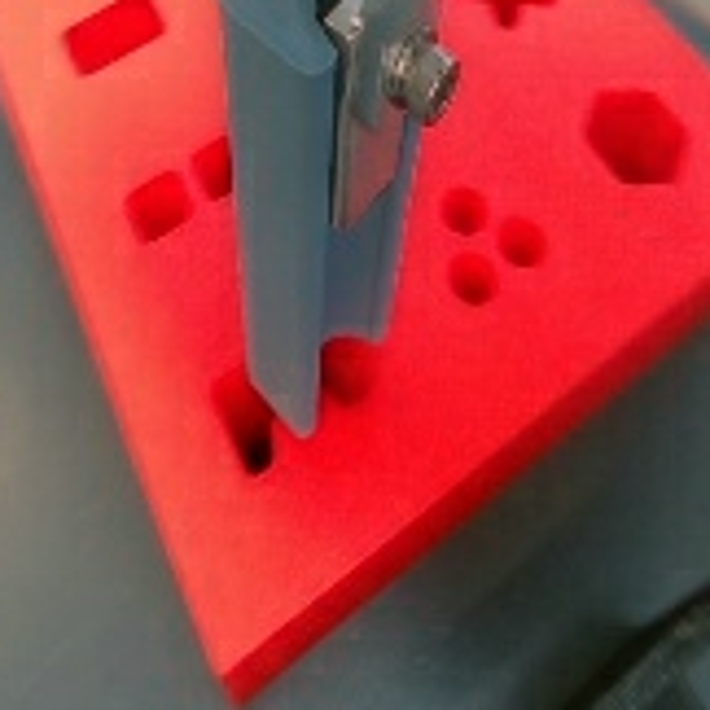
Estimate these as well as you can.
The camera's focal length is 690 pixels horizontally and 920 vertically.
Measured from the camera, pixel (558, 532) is twenty-five centimetres away.
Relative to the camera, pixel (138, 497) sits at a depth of twenty-four centimetres.
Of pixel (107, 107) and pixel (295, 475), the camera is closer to pixel (295, 475).
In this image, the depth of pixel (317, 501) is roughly nineteen centimetres.
